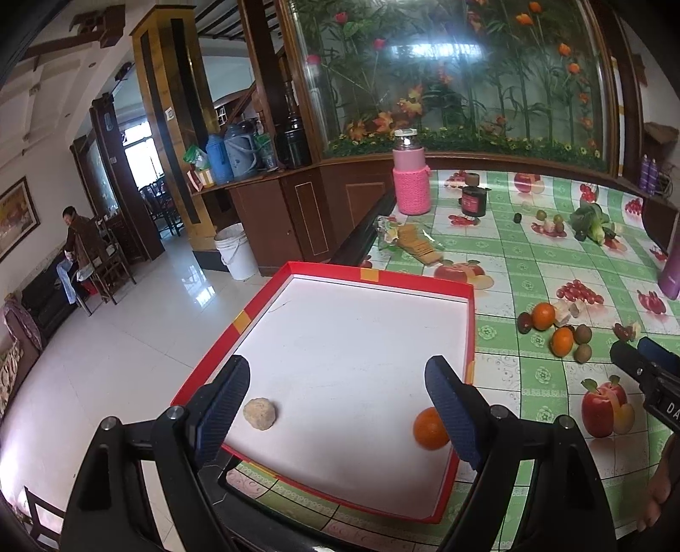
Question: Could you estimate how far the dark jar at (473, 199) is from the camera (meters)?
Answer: I'd estimate 0.467 m.

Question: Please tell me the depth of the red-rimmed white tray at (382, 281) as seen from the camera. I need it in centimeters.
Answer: Around 33.6 cm.

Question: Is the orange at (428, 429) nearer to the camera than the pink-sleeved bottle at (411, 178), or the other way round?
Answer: I'd say the orange.

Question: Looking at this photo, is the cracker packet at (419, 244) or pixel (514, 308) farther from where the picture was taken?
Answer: The cracker packet at (419, 244) is further.

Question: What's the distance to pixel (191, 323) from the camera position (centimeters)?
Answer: Looks like 163.3 cm.

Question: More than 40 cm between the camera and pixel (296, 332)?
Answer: No

